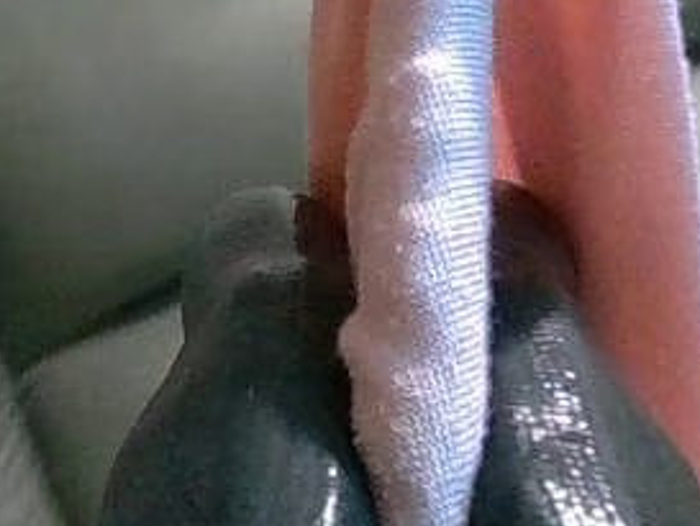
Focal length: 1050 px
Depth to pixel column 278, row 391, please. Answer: Around 0.062 m.
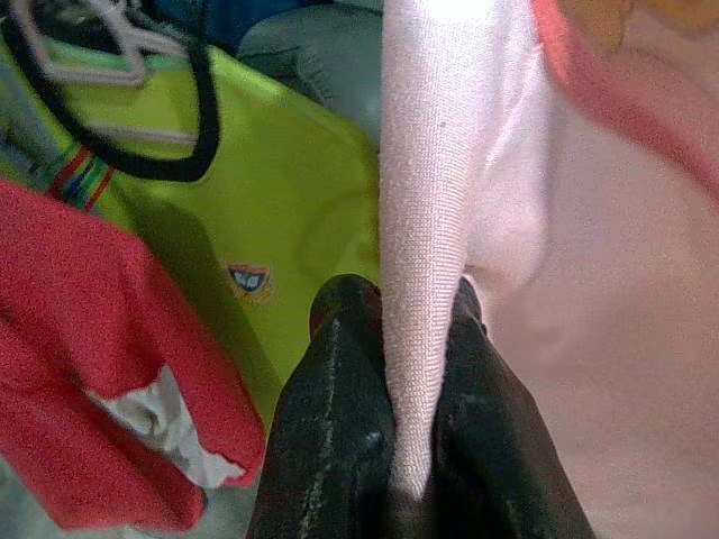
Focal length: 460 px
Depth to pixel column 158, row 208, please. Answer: Around 0.350 m.
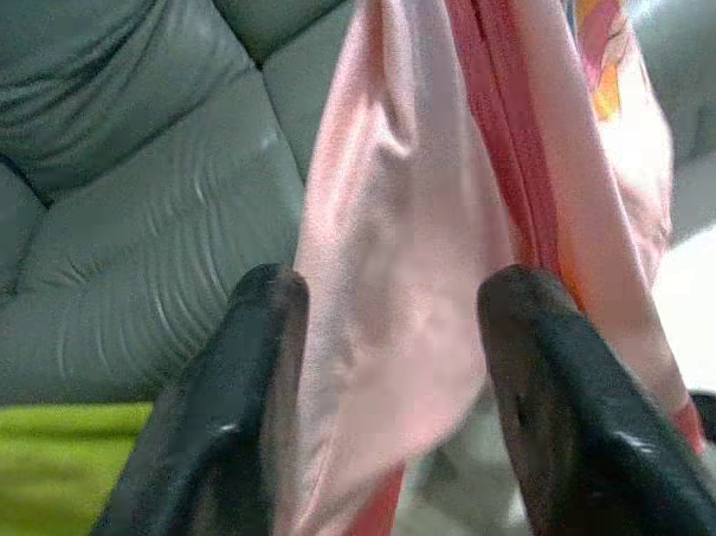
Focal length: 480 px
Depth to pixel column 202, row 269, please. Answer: Around 0.584 m.
